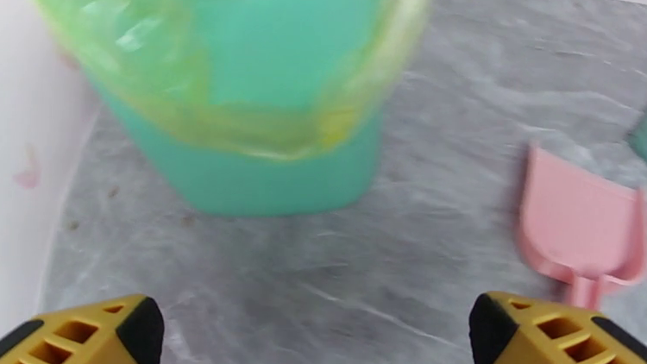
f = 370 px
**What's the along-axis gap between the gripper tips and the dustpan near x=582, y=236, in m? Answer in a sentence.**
The along-axis distance from the fingertips to the dustpan near x=582, y=236 works out to 0.114 m.

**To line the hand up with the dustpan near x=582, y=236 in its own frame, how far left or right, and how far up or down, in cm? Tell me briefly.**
Shift 22.3 cm right and 9.8 cm down.

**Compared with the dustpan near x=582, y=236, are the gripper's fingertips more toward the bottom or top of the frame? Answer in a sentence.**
The gripper's fingertips are closer to the bottom edge than the dustpan near x=582, y=236.

